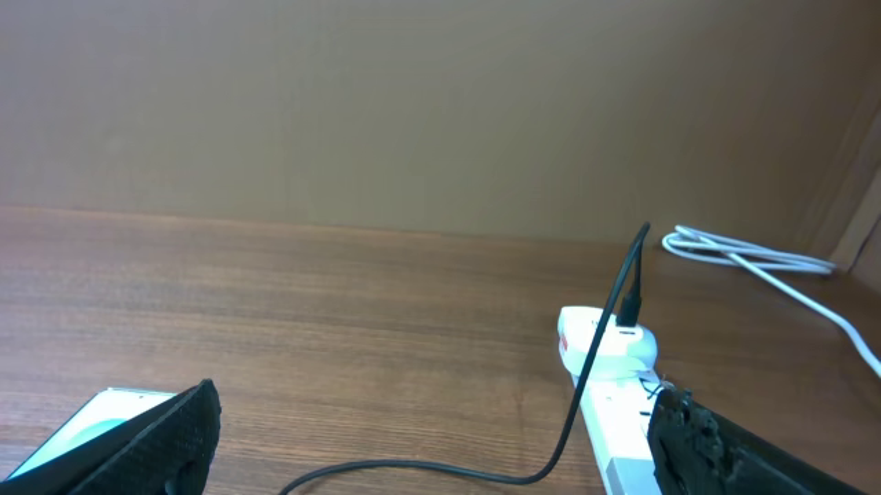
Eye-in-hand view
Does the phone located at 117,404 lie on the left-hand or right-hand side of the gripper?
Confirmed: left.

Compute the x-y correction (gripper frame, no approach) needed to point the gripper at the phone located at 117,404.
Shift 0.228 meters to the left and 0.162 meters down.

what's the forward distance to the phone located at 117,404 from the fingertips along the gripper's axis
0.166 meters from the fingertips.

